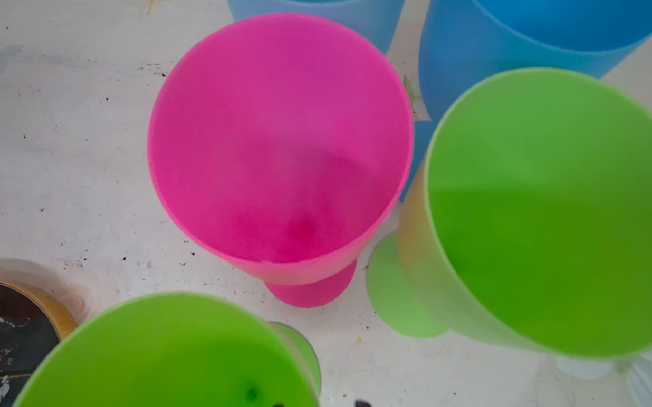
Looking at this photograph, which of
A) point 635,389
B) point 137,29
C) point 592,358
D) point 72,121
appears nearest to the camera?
point 592,358

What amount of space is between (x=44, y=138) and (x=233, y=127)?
9.64 inches

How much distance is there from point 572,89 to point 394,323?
0.18 meters

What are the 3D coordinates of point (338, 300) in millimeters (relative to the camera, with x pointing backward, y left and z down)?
(-256, -9, 67)

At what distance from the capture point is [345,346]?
0.25 metres

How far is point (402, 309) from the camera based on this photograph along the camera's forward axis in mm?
254

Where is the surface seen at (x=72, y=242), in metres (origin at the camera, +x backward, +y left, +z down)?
(-0.266, 0.195, 0.029)

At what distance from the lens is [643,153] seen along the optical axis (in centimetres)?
11.9

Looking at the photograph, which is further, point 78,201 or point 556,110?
point 78,201

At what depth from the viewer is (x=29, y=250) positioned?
264 millimetres

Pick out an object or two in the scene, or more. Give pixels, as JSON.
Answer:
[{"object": "pink glass", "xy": [278, 143]}, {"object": "green wine glass", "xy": [152, 406]}]

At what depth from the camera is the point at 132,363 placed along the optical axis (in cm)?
11.3

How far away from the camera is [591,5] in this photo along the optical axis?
0.17 m

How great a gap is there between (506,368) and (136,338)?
0.786ft

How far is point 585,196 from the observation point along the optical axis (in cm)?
14.3

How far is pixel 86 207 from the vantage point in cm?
27.5

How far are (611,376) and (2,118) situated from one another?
508 mm

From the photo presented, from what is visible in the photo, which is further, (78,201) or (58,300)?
(78,201)
